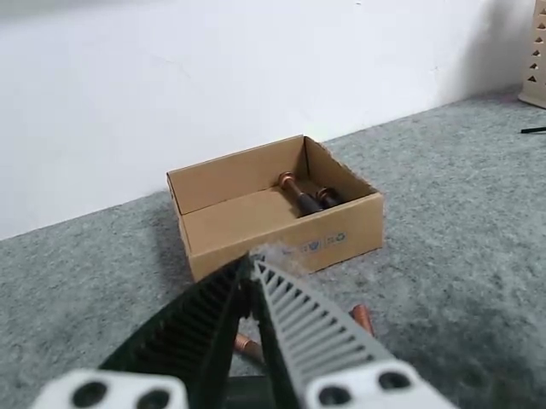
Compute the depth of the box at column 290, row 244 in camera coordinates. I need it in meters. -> 0.280 meters or so.
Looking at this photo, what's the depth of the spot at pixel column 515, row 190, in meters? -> Looks like 0.354 meters.
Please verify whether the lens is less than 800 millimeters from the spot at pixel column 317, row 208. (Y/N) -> Y
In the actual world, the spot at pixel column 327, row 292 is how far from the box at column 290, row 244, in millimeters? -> Around 46 millimeters.
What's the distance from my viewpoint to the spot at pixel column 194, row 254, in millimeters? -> It's 261 millimeters away.
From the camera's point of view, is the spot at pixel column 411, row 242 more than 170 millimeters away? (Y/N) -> Y
